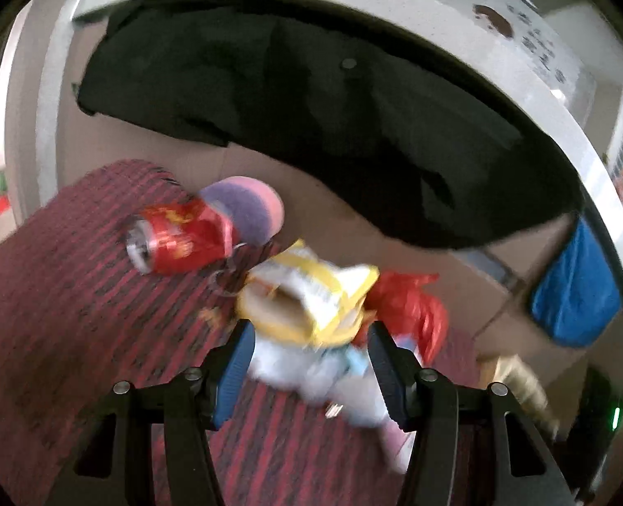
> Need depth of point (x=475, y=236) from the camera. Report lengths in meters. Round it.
0.18 m
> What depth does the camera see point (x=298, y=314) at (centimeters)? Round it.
17 cm
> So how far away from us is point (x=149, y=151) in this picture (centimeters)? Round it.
29 cm
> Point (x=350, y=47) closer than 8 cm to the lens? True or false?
false
